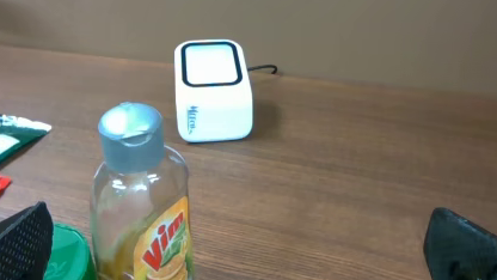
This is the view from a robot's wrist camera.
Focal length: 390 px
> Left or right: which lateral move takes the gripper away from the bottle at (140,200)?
right
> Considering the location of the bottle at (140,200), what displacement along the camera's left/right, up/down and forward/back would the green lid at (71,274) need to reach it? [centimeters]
3.9 centimeters to the right; 4.2 centimeters up; 0.6 centimeters back
